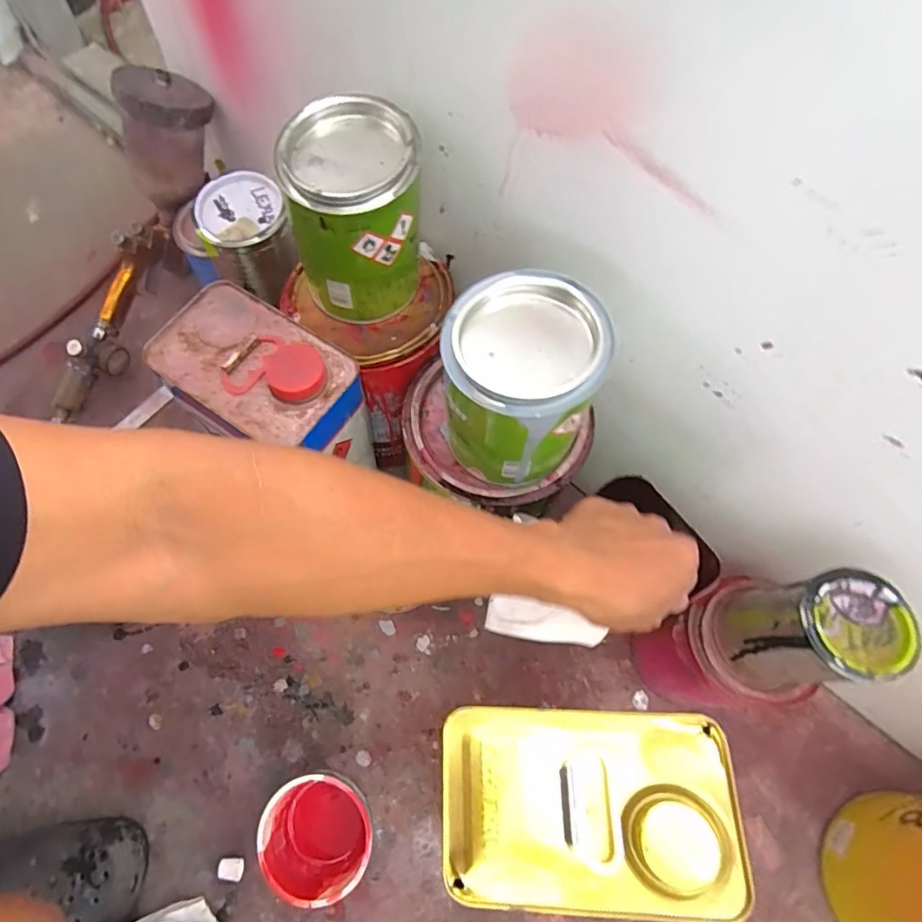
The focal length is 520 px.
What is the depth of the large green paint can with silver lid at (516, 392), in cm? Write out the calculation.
Endpoints: (526, 270), (526, 486)
Physical span ≈ 16.2 cm
Apparent span = 486 - 270 = 216 px
Distance = focal length · physical span / apparent span = 520 · 16.2 / 216 = 39.0 cm
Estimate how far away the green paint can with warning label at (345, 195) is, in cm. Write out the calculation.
Endpoints: (347, 95), (345, 322)
Physical span ≈ 19.1 cm
Apparent span = √((347 - 345)² + (322 - 95)²) = 227 px
Distance = focal length · physical span / apparent span = 520 · 19.1 / 227 = 43.8 cm
